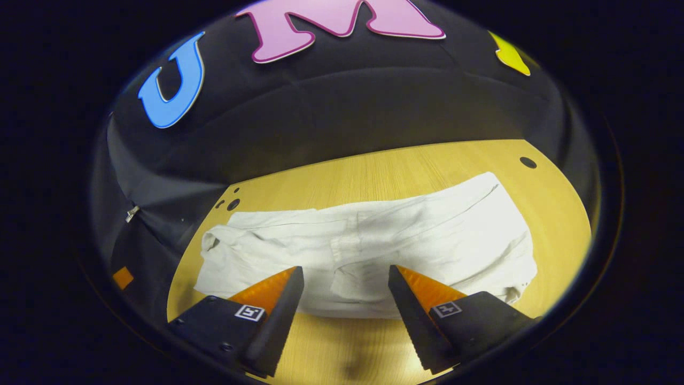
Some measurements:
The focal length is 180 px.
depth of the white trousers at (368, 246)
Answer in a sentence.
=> Relative to the camera, the white trousers at (368, 246) sits at a depth of 20.1 cm.
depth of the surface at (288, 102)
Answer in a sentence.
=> Relative to the camera, the surface at (288, 102) sits at a depth of 29.7 cm.
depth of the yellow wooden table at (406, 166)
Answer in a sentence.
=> Relative to the camera, the yellow wooden table at (406, 166) sits at a depth of 37.1 cm.
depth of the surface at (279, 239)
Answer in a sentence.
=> Relative to the camera, the surface at (279, 239) sits at a depth of 28.7 cm.
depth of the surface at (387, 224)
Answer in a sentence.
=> Relative to the camera, the surface at (387, 224) sits at a depth of 21.8 cm.
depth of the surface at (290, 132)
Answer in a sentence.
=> Relative to the camera, the surface at (290, 132) sits at a depth of 37.6 cm.
